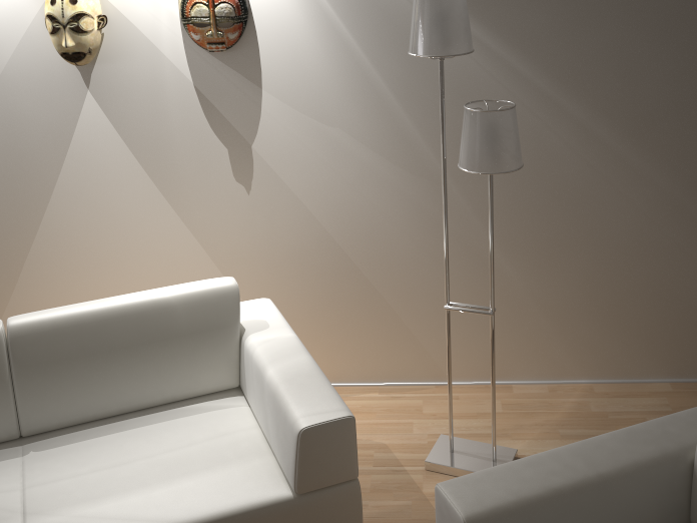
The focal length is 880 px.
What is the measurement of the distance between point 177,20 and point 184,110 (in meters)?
0.35

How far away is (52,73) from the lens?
3.36m

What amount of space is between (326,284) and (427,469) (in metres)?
0.84

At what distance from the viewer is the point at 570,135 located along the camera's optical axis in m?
3.29

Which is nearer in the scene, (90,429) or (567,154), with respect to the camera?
(90,429)

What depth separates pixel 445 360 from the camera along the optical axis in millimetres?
3689

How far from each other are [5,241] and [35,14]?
3.13ft

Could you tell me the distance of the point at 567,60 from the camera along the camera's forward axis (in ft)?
10.4

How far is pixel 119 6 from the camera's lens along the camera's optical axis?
3.24 meters

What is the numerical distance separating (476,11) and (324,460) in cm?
168

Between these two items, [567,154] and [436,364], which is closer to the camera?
[567,154]

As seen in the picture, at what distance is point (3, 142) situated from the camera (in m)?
3.48

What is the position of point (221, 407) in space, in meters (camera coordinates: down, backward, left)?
(0.46, -2.90, 0.41)

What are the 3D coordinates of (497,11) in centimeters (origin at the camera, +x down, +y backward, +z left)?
(-92, -313, -55)

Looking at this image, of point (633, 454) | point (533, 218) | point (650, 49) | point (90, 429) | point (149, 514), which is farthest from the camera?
point (533, 218)

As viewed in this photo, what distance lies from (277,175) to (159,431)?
43.9 inches

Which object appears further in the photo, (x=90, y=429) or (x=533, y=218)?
(x=533, y=218)

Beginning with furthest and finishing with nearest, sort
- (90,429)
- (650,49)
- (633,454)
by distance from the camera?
(650,49), (90,429), (633,454)

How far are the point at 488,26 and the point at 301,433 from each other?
164cm

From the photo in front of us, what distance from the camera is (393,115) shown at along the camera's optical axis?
3.31m

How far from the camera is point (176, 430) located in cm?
278

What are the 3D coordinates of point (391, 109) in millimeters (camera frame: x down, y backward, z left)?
(-578, -3305, -163)

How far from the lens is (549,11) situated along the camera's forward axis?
10.2ft
